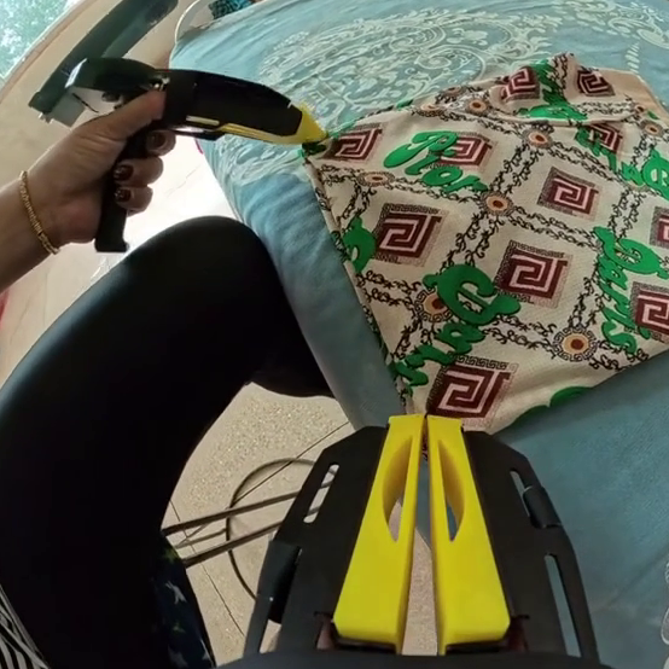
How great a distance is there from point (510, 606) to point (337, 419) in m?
0.997

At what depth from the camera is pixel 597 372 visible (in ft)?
0.724

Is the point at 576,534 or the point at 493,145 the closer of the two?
the point at 576,534

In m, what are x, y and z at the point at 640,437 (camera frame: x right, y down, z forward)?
(0.250, 0.071, 0.191)

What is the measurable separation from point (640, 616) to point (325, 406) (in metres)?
0.962

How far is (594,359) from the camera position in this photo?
222 millimetres

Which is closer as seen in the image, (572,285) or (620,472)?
(620,472)

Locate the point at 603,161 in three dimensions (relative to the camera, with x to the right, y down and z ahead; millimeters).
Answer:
(268, -215, 277)

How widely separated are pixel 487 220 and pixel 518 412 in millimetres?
172

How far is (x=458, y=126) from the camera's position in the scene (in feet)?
1.057

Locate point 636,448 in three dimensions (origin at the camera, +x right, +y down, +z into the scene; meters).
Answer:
(0.246, 0.080, 0.189)

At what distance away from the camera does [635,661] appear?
0.118 meters

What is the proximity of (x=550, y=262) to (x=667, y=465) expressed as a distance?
209 mm

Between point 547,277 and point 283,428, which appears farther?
point 283,428

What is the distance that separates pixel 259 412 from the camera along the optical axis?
3.768 feet

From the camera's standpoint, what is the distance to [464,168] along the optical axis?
1.004ft

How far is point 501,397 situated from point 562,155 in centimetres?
27.4

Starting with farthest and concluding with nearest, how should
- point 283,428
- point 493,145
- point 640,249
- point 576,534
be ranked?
1. point 283,428
2. point 493,145
3. point 640,249
4. point 576,534

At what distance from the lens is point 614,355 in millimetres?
216

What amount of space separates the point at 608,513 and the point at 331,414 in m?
0.890

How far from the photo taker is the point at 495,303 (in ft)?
0.825

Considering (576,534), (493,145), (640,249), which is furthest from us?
(493,145)

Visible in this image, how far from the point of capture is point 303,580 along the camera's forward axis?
2.33 inches
